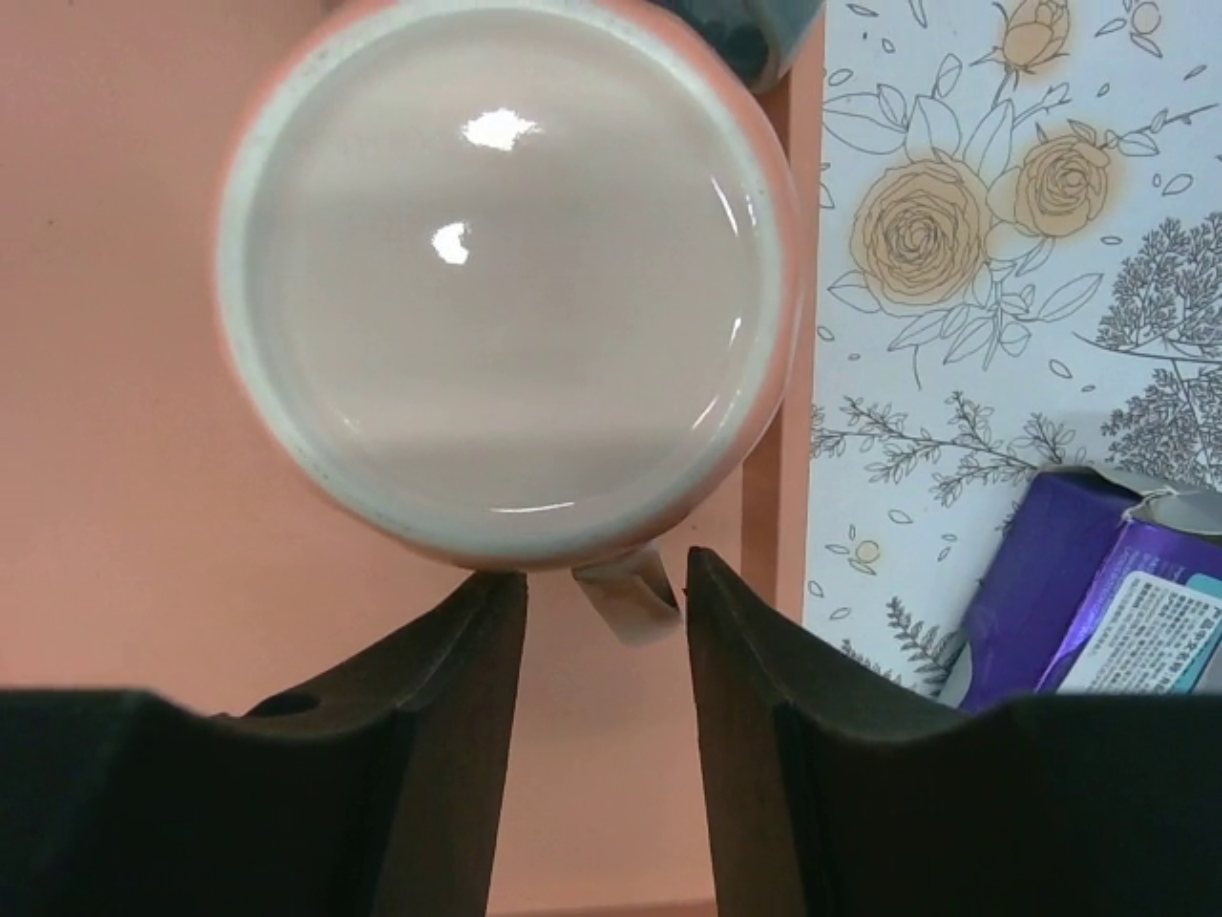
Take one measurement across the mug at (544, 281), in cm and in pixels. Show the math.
Real size: about 7.4 cm
Edges: (236, 146), (783, 387)
Size in pixels = sqrt((783 - 236)^2 + (387 - 146)^2) = 598 px
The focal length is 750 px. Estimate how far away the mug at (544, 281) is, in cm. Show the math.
Distance from the camera = focal length * real size / size in pixels = 750 * 7.4 / 598 = 9.3 cm
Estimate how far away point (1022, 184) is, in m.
0.201
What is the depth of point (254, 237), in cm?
9.0
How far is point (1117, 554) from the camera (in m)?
0.188
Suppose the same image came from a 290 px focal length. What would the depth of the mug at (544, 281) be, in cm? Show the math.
Distance from the camera = focal length * real size / size in pixels = 290 * 7.4 / 598 = 3.6 cm
